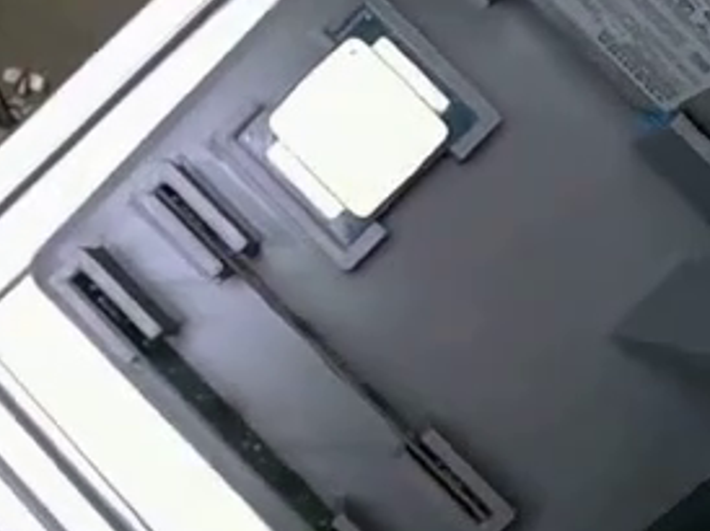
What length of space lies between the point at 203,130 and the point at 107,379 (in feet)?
0.279

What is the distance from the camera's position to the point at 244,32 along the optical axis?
1.076 feet

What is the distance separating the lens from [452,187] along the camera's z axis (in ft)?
1.042

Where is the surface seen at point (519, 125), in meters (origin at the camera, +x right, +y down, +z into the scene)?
(0.049, -0.042, 0.318)

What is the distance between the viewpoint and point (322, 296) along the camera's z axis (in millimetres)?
317

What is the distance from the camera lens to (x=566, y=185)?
31.7cm

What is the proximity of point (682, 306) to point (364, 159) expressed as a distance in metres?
0.098

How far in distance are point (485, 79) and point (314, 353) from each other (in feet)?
0.321

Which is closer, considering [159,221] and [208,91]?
[159,221]

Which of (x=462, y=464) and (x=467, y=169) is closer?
(x=462, y=464)

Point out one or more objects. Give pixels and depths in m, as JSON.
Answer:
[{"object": "chip", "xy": [356, 120], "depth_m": 0.306}, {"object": "table", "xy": [123, 459], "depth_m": 0.323}]

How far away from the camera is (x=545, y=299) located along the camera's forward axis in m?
0.316

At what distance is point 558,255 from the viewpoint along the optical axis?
0.316 metres

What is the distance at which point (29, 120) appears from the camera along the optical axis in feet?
1.068

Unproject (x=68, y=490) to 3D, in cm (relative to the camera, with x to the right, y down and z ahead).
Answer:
(-9.4, 7.4, 32.3)

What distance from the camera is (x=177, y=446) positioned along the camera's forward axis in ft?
1.058
